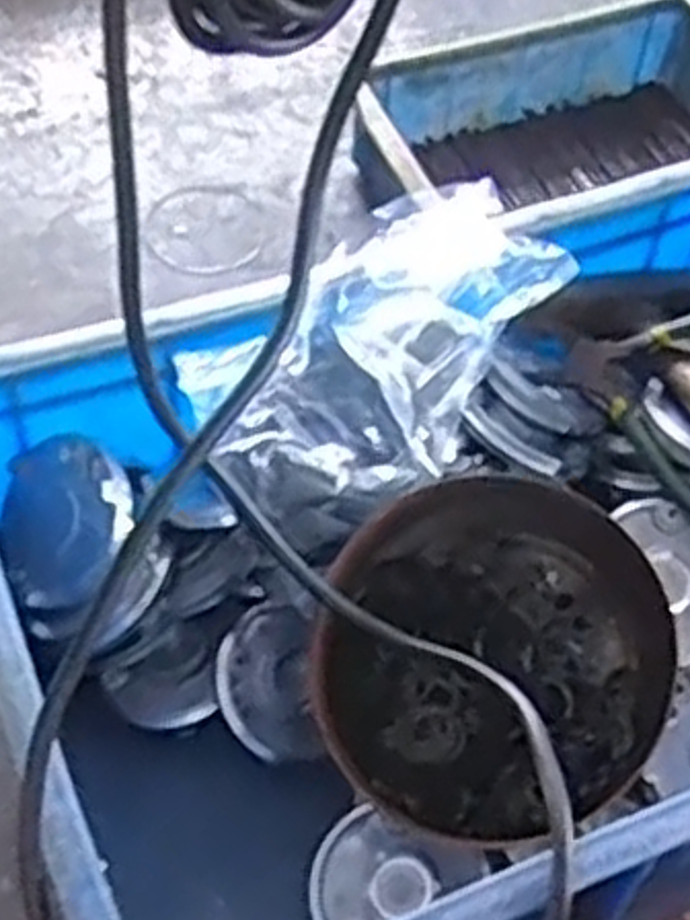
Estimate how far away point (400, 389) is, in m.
0.55
